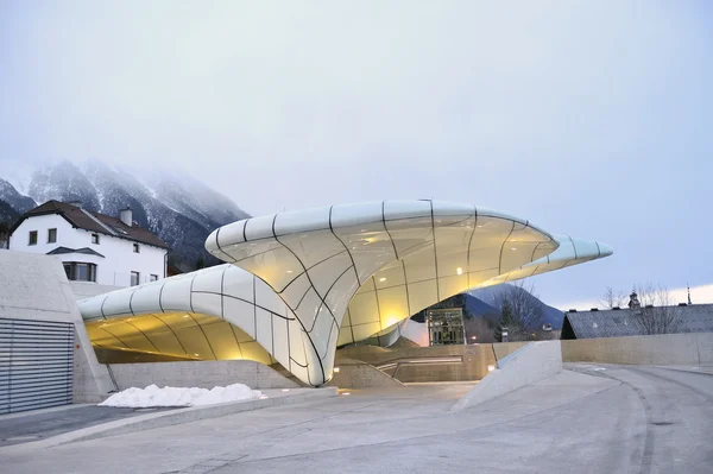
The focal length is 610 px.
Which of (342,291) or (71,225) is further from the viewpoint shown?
(71,225)

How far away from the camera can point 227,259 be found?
18.8 metres

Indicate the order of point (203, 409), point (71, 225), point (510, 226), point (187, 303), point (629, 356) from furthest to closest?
point (71, 225) > point (629, 356) > point (187, 303) > point (510, 226) > point (203, 409)

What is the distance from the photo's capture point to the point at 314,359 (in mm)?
21297

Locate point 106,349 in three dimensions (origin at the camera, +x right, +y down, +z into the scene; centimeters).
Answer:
(-1375, 621, 3328)

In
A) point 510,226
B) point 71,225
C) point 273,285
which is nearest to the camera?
point 510,226

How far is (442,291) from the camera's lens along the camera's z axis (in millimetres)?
25859

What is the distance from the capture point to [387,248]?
1919 centimetres

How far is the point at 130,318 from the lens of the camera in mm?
27688

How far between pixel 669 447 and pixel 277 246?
12.3 m

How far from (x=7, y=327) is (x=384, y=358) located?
16.0 metres

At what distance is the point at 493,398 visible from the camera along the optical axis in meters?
15.4

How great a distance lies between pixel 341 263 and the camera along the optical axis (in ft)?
65.5

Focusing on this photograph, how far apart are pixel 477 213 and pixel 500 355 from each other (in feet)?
44.5

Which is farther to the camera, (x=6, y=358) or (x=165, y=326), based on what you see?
(x=165, y=326)

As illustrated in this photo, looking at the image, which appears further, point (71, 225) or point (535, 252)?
point (71, 225)

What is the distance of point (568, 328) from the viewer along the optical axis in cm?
5238

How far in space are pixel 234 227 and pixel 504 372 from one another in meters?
8.52

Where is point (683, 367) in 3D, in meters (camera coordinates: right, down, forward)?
(13.92, 5.56, 25.75)

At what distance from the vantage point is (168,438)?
437 inches

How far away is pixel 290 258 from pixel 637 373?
13474 millimetres

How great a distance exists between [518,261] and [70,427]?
16253 mm

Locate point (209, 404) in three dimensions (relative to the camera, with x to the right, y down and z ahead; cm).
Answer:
(-385, 440, 1590)
